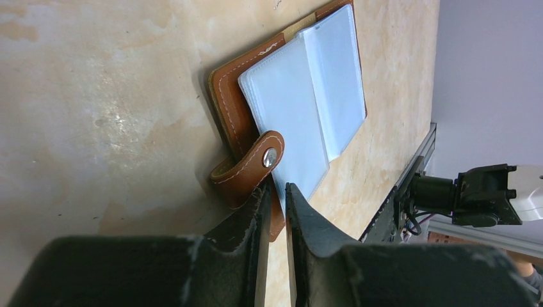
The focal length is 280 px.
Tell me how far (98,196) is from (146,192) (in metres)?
0.02

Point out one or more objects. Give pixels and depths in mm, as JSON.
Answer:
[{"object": "shiny metal snap", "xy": [271, 157], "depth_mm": 131}, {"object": "card holder", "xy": [230, 109], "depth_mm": 118}, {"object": "table", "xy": [96, 96], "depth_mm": 83}]

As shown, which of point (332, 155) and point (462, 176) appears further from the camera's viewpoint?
point (462, 176)

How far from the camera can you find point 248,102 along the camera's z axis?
0.401ft

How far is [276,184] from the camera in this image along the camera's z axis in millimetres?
146

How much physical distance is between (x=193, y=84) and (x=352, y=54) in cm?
14.5

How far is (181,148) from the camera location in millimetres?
109

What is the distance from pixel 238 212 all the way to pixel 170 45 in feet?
0.22

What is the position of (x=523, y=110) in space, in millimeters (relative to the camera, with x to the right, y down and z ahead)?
(552, -95, 610)

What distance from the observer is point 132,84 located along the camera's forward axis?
0.300 ft

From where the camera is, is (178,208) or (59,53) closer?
(59,53)

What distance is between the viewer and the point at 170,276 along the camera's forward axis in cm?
3.0

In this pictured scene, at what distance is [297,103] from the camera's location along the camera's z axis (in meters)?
0.15

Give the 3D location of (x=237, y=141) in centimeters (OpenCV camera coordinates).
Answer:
(-1.7, -0.6, 12.4)

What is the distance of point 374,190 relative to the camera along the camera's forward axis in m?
0.34

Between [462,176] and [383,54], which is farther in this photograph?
[462,176]

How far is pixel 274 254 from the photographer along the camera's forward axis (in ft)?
0.57

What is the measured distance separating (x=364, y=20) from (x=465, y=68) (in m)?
0.54
